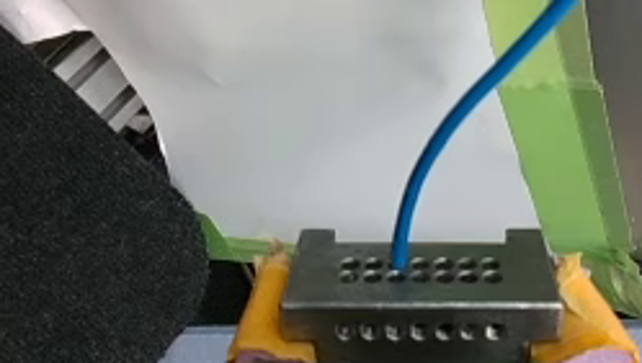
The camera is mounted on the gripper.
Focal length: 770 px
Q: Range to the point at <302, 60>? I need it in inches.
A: Its depth is about 14.8 inches.
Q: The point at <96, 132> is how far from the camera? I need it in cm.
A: 49.4 centimetres or so.
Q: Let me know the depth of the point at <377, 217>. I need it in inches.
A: It's about 17.0 inches away.
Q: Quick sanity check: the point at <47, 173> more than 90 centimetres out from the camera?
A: No
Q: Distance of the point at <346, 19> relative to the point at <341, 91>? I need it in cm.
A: Approximately 4.4 centimetres.
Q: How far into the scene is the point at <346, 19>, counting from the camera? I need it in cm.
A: Its depth is about 34.0 centimetres.
